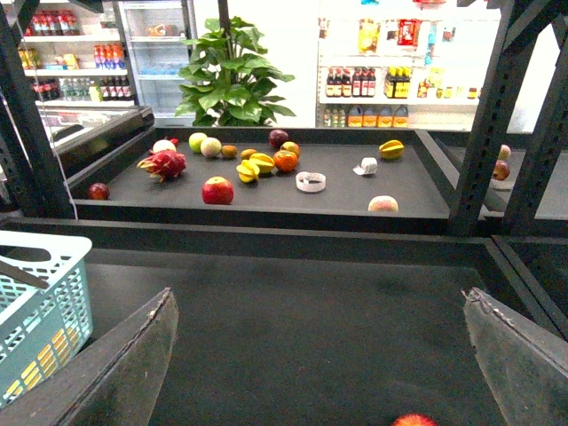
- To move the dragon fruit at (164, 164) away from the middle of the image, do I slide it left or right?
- Left
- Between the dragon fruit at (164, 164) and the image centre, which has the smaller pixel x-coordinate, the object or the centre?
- The object
